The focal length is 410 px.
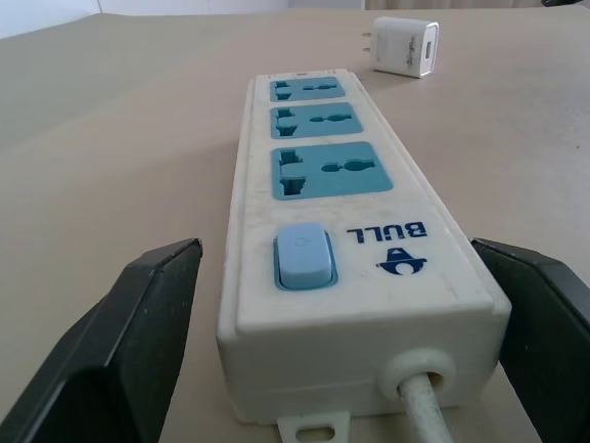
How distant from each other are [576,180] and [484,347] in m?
0.133

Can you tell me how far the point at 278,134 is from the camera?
0.143m

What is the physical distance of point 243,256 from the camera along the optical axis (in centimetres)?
8.8

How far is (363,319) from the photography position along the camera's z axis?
7.2 centimetres

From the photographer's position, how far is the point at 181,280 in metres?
0.091

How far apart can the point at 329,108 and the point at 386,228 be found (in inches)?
3.22

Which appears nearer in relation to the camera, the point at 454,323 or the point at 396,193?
the point at 454,323

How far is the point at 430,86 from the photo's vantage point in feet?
0.925

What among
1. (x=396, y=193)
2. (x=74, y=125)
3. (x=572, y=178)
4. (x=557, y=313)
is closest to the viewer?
(x=557, y=313)

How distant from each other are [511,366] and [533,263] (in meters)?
0.022

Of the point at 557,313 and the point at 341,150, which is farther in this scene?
the point at 341,150

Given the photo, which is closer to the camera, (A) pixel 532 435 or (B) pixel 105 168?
(A) pixel 532 435

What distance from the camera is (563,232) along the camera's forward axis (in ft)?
0.470

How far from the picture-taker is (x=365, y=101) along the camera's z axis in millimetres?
167

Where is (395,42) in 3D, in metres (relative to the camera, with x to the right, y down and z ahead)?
(0.072, -0.130, 0.289)

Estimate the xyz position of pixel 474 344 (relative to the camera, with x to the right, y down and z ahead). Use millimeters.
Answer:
(35, 24, 77)

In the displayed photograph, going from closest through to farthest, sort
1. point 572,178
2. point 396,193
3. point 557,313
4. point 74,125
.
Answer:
1. point 557,313
2. point 396,193
3. point 572,178
4. point 74,125

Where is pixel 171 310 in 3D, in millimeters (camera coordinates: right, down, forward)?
(-25, 18, 83)

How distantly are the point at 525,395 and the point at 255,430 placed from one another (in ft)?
0.189

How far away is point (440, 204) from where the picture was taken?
0.102 meters

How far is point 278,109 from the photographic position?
163 millimetres

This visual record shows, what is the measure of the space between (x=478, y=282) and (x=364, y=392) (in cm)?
3.3

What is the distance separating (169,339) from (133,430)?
2.0 centimetres
